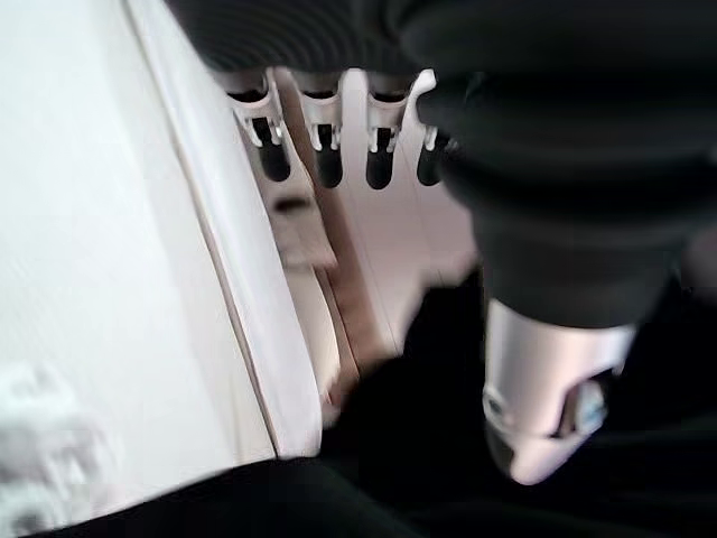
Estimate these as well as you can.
- How far does point (x=186, y=507) sit from point (x=182, y=372) in metres? Roughly is fine. Answer in JSON.
- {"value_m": 0.61}
- Now determine: point (x=182, y=372) or point (x=641, y=287), which is farther from the camera? Answer in JSON.
- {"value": "point (x=182, y=372)"}
- I'd like the distance from the camera to point (x=106, y=189). In metres, please. Roughly is fine. Answer in JSON.
- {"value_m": 0.58}
- Distance of point (x=514, y=55) from the lens in metres? Roughly is fine. Answer in JSON.
- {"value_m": 0.09}
- Find the distance between point (x=613, y=376) and the camera. In metres, please. Roughly is fine. Answer in JSON.
- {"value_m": 0.13}
- depth from camera for point (x=186, y=507)
In metres, please. Roughly is fine. Answer in JSON.
- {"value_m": 0.13}
